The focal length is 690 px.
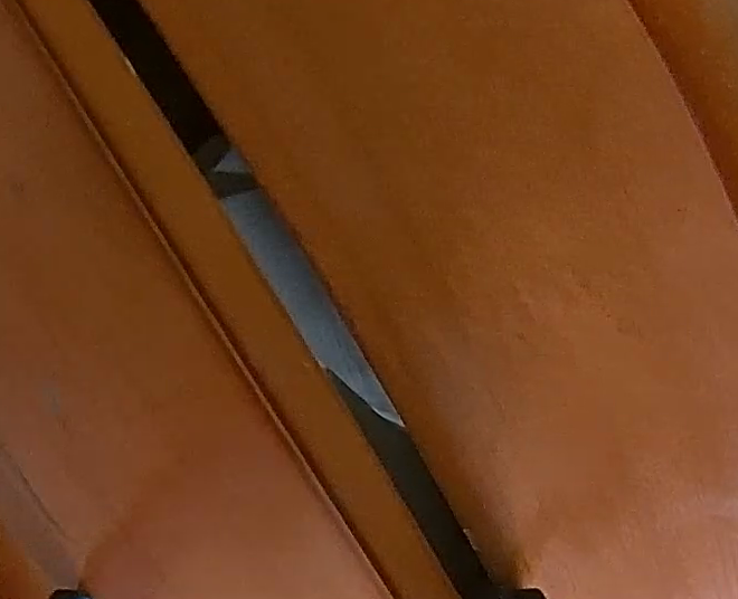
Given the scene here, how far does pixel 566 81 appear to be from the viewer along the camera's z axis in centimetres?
9.2

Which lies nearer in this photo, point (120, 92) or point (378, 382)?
point (120, 92)

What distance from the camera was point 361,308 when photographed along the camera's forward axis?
110 mm

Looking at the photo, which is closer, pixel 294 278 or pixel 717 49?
pixel 717 49

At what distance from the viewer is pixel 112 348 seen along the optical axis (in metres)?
0.091

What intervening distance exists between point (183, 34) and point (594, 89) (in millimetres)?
63

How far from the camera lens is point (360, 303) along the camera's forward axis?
11.0 cm

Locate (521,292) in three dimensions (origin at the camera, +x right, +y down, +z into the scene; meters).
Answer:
(0.023, -0.001, 0.103)

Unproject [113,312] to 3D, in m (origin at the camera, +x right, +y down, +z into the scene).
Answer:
(-0.034, 0.001, 0.089)

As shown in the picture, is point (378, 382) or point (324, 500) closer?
point (324, 500)

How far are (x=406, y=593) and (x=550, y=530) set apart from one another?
3.2cm

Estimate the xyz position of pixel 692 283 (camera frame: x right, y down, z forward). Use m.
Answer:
(0.048, -0.004, 0.095)

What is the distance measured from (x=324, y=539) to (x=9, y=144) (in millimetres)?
71

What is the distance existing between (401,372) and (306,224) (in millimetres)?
28

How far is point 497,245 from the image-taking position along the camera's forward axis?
10.2 centimetres

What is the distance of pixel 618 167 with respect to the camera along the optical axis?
0.094 meters

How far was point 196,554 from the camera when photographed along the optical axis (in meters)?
0.099

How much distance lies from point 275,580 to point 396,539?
2.0 centimetres

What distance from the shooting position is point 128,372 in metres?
0.091

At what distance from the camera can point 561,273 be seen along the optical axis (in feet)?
0.329
